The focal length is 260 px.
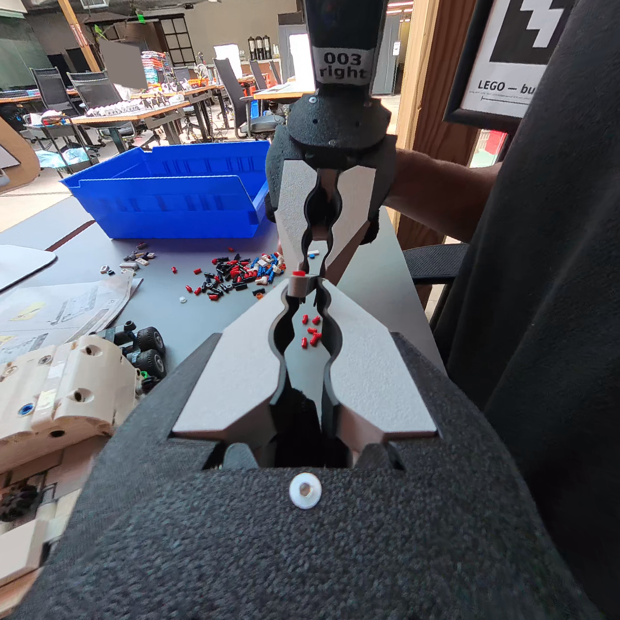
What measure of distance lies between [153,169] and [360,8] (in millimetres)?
577

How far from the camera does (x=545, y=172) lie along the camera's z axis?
159 millimetres

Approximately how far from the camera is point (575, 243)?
142 millimetres

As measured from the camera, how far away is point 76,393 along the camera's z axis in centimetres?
13.5

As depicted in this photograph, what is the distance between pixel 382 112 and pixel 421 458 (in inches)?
8.57

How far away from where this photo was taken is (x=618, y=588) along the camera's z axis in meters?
0.126

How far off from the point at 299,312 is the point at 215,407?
23.6 cm

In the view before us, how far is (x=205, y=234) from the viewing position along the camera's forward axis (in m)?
0.441

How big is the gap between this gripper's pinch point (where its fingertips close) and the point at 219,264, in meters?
0.266

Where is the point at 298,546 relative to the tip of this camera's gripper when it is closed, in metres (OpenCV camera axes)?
(-0.002, 0.053, -0.110)

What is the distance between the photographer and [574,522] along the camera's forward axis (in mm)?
139

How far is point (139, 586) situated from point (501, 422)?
7.99 inches

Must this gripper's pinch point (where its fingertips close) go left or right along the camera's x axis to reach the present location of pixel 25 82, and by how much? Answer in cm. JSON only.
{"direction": "left", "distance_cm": 519.0}

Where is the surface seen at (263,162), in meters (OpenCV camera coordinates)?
(-0.094, -0.301, 0.531)

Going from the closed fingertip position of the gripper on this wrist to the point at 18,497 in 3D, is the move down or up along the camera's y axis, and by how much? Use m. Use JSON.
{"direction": "down", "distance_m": 0.095}

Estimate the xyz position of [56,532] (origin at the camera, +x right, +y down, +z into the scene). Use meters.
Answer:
(-0.107, 0.094, 0.110)

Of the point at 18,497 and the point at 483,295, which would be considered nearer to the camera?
the point at 18,497

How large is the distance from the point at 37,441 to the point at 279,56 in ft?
22.083

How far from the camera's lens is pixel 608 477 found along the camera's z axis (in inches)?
4.54

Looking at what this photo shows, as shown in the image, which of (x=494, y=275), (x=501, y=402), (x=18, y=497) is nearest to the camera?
(x=18, y=497)

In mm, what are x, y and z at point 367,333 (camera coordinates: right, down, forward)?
(21, 9, 96)

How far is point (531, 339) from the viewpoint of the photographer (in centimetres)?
15.7

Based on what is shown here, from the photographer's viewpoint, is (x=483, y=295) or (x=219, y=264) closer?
(x=483, y=295)

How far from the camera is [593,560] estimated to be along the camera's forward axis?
13.4 centimetres

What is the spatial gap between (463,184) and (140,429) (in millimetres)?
333

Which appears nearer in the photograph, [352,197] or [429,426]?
[429,426]

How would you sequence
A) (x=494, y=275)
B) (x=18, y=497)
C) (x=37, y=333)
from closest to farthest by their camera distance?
1. (x=18, y=497)
2. (x=494, y=275)
3. (x=37, y=333)
